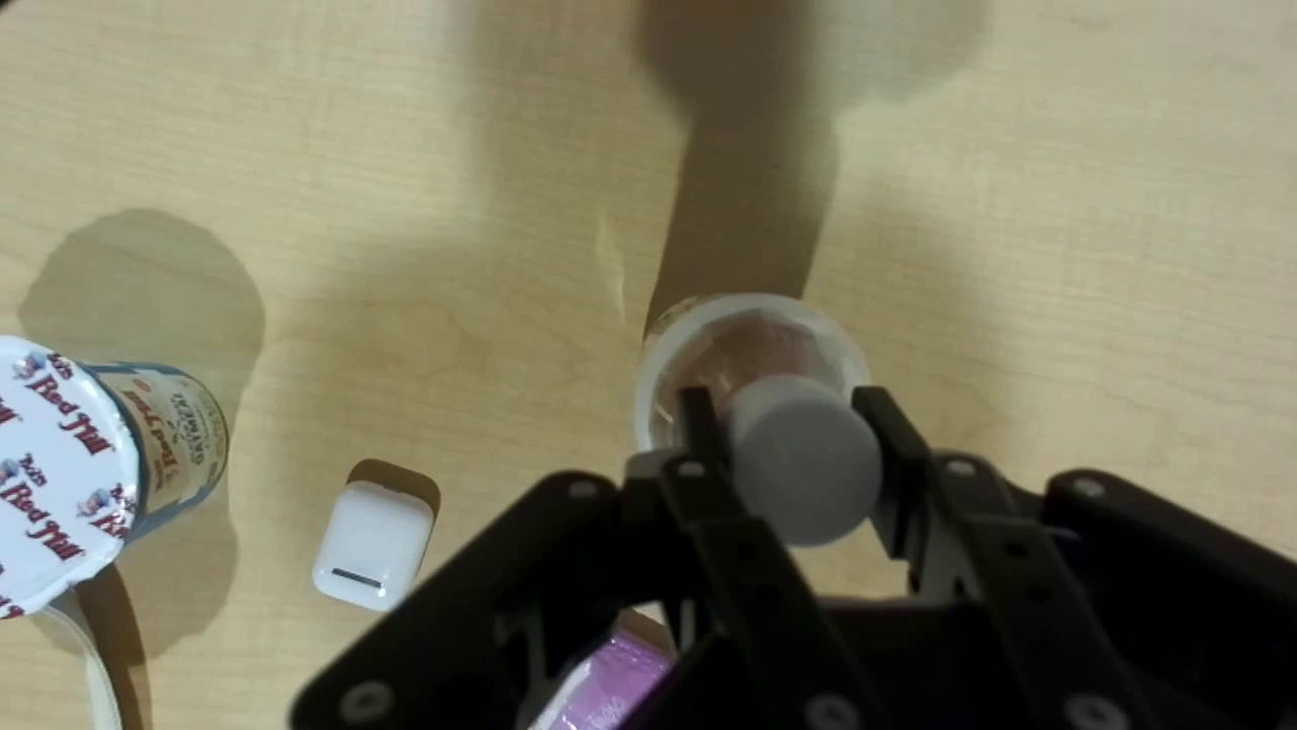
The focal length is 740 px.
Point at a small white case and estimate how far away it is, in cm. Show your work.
Location: (380, 523)
Opposite edges: (354, 604), (392, 490)
Size in the image = sqrt((392 - 354)^2 + (604 - 490)^2) = 120 px
Actual size ≈ 5.2 cm
Distance from the camera = focal length * actual size / size in the image = 740 * 5.2 / 120 = 32.1 cm
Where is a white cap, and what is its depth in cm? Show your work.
Location: (804, 444)
Opposite edges: (800, 376), (812, 544)
Size in the image = sqrt((812 - 800)^2 + (544 - 376)^2) = 168 px
Actual size ≈ 3.4 cm
Distance from the camera = focal length * actual size / size in the image = 740 * 3.4 / 168 = 15.0 cm
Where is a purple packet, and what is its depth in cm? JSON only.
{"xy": [614, 677], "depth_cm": 33.4}
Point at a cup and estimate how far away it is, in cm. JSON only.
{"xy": [115, 437], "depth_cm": 25.6}
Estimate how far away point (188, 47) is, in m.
0.33
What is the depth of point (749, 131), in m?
0.34
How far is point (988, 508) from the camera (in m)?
0.12
